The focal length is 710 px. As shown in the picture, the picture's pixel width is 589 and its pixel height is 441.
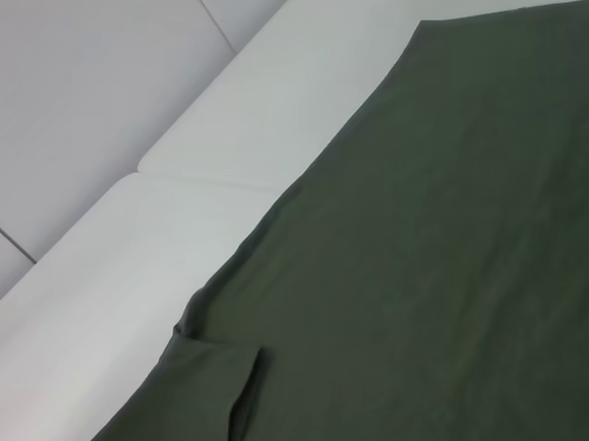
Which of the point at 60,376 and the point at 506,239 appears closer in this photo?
the point at 506,239

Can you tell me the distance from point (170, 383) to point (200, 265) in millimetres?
139

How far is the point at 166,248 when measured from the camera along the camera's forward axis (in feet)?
2.314

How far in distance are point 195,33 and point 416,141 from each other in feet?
1.526

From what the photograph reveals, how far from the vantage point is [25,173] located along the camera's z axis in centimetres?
84.5

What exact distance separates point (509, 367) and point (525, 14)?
1.246 feet

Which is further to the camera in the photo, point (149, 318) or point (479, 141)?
point (149, 318)

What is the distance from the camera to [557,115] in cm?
52.9

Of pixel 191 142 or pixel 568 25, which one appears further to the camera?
pixel 191 142

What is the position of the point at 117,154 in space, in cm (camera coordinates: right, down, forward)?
(-22.4, -8.4, 91.5)

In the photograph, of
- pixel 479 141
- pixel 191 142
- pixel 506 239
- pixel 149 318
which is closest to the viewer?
pixel 506 239

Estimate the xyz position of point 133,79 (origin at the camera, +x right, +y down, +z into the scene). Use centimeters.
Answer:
(-20.4, -17.8, 91.2)

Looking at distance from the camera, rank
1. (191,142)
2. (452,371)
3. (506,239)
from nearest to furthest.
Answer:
(452,371)
(506,239)
(191,142)

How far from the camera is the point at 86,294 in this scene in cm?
72.2

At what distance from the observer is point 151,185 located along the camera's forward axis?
32.53 inches

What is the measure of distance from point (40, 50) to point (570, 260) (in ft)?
2.128

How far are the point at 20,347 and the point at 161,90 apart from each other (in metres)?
0.382

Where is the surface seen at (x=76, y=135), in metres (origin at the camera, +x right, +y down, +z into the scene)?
(-0.264, -0.103, 0.876)

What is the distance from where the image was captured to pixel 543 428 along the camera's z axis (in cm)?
36.3

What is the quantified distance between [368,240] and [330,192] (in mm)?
88

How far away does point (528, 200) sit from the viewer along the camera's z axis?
1.584 feet

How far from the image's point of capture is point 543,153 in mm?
508

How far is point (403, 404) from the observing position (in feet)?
1.374
